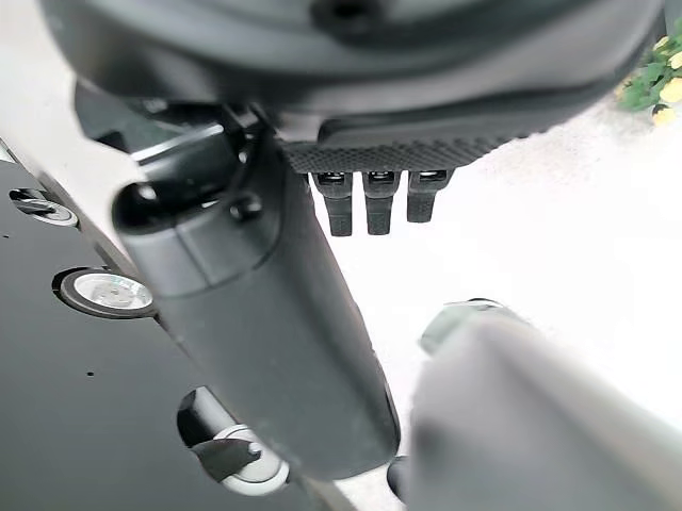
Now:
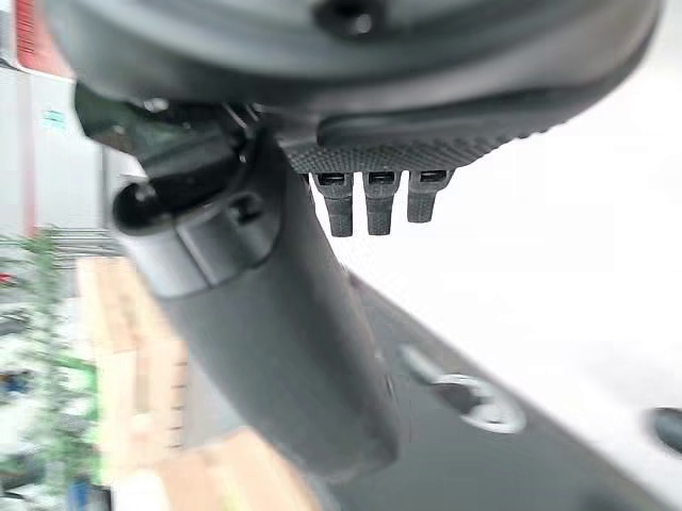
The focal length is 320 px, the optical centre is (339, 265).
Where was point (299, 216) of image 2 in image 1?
on the gripper
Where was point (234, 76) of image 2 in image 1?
on the gripper
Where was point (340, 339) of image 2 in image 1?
on the gripper
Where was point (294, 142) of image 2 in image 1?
on the gripper
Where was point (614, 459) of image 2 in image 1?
out of view
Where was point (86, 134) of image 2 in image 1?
on the gripper
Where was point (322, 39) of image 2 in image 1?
on the gripper
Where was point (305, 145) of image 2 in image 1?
on the gripper
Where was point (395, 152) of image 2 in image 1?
on the gripper
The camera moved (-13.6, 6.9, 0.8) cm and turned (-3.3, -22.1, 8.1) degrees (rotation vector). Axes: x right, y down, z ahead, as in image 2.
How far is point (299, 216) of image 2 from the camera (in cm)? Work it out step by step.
Match in image 1: it moves with the camera, so can't triangulate
Estimated depth ≈ 6.0 cm
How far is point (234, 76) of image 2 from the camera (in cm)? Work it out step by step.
Match in image 1: it moves with the camera, so can't triangulate
Estimated depth ≈ 4.4 cm
